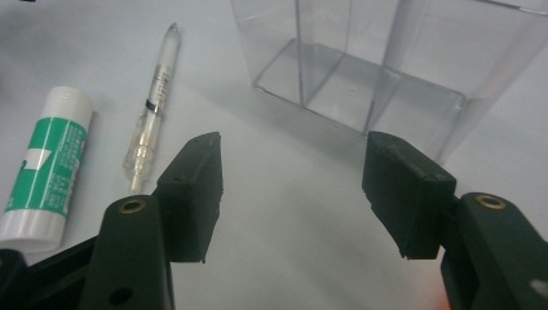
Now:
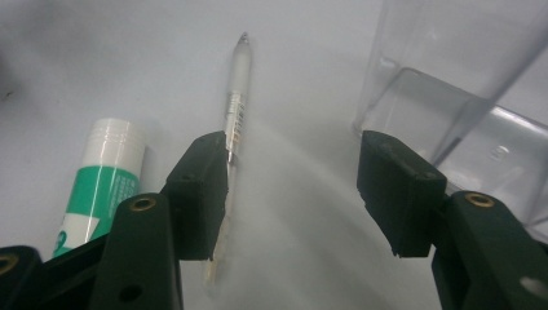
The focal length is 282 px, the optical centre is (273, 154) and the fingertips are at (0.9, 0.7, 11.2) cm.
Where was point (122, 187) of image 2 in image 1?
[70, 133]
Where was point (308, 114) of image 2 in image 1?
[219, 77]
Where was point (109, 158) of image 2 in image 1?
[62, 114]
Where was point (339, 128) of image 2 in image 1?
[244, 86]
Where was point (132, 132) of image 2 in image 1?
[82, 98]
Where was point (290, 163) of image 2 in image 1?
[206, 114]
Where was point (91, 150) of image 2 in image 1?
[47, 109]
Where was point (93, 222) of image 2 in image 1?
[45, 154]
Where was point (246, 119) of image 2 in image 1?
[171, 85]
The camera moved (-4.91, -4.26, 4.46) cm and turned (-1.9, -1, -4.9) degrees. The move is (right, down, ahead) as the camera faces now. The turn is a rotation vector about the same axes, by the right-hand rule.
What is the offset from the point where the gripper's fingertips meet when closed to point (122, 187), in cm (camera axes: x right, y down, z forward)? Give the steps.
Match in image 1: (70, 133)
Lens distortion: small
Corrected for the turn = (70, 133) rotated by (1.9, 1, 4.9) degrees = (79, 107)
Disparity in y = 107 - 187 = -80 px
Pixels from centre = 107 - 154 = -47 px
Depth = (focal length * move down - pixels from centre * move ahead) / disparity = (282 * (-4.26) - (-47) * 4.46) / (-80) = (-1201.32 - (-209.62)) / (-80) = -991.7 / (-80) = 12.4 cm
Right of the camera = (x - centre x) * depth / focal length = (122 - 273) * 12.4 / 282 = -6.6 cm
Down from the camera = (y - centre y) * depth / focal length = (187 - 154) * 12.4 / 282 = 1.5 cm
Offset = (right, down, depth) - fingertips = (-6.6, 1.5, 12.4) - (0.9, 0.7, 11.2) = (-7.5, 0.8, 1.2) cm
Would the fingertips close on that exact spot? no
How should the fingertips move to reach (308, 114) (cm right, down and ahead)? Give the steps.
Match in image 1: (219, 77)
Lens distortion: small
Corrected for the turn = (219, 77) rotated by (1.9, 1, 4.9) degrees = (231, 63)
Disparity in x = 231 - 308 = -77 px
Pixels from centre = 231 - 273 = -42 px
Depth = (focal length * move right - pixels from centre * move ahead) / disparity = (282 * (-4.91) - (-42) * 4.46) / (-77) = (-1384.62 - (-187.32)) / (-77) = -1197.3 / (-77) = 15.5 cm
Right of the camera = (x - centre x) * depth / focal length = (308 - 273) * 15.5 / 282 = 1.9 cm
Down from the camera = (y - centre y) * depth / focal length = (114 - 154) * 15.5 / 282 = -2.2 cm
Offset = (right, down, depth) - fingertips = (1.9, -2.2, 15.5) - (0.9, 0.7, 11.2) = (1.0, -2.9, 4.3) cm
Would the fingertips close on that exact spot? no
